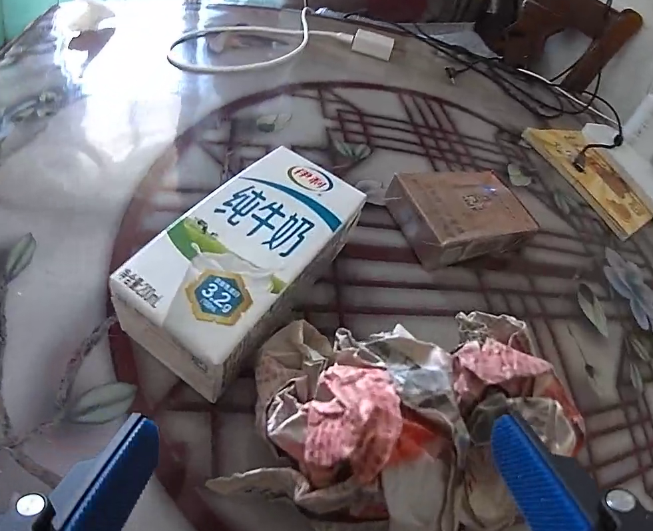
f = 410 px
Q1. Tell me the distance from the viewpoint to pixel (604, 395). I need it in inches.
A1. about 8 inches

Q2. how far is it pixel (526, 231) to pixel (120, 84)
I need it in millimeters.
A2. about 320 millimeters

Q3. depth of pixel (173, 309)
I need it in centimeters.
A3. about 13 centimeters

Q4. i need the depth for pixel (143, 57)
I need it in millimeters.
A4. about 315 millimeters

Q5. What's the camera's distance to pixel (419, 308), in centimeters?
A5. about 21 centimeters

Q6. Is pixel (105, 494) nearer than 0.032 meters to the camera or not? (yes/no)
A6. no

